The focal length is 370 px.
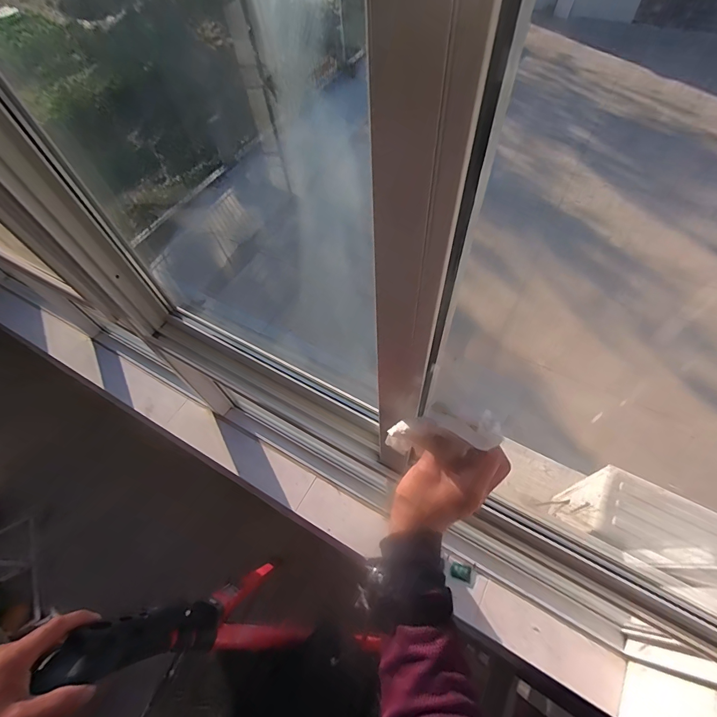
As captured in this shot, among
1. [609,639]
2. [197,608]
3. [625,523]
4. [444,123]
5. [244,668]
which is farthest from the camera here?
[625,523]

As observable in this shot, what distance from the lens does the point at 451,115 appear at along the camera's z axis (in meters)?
0.169

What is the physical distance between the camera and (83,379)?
1702 mm

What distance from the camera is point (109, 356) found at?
1713 mm

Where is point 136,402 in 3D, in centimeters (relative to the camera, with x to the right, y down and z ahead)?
(-92.5, 18.2, 154.4)

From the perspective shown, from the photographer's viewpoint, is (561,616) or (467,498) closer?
(467,498)

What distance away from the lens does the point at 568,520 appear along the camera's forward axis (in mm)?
1382

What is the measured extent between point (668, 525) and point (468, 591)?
0.599m

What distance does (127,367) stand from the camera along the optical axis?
1.613m

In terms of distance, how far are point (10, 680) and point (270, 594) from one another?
5.425ft

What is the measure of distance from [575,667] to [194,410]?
1.464 meters

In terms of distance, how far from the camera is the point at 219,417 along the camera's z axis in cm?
141.7

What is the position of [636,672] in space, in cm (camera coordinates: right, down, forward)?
(68.6, 77.5, 91.7)

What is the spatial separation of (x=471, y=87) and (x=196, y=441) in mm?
1534

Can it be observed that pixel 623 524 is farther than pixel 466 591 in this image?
Yes

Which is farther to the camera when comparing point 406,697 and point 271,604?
point 271,604

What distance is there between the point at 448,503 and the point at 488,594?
936mm

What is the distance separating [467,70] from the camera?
0.503 feet

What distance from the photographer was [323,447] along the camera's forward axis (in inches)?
53.20

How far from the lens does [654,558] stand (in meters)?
1.028

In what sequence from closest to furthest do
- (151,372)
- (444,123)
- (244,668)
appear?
(444,123) → (244,668) → (151,372)

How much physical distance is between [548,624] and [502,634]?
0.131 metres

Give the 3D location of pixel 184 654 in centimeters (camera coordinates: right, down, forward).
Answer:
(-30.8, 52.5, 65.9)
